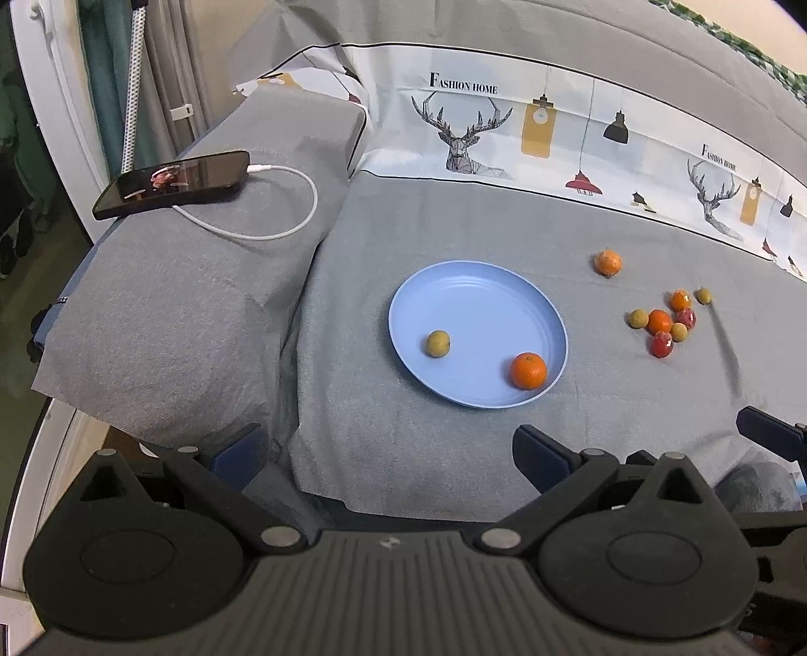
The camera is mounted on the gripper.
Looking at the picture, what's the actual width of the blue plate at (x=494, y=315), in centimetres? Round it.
about 20 centimetres
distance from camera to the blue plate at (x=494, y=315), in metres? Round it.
about 0.42 metres
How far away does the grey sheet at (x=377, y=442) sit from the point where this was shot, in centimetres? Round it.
about 34 centimetres
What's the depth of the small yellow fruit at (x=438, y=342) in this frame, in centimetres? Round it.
about 38 centimetres
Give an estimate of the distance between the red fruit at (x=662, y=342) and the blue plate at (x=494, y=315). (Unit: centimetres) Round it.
about 23 centimetres
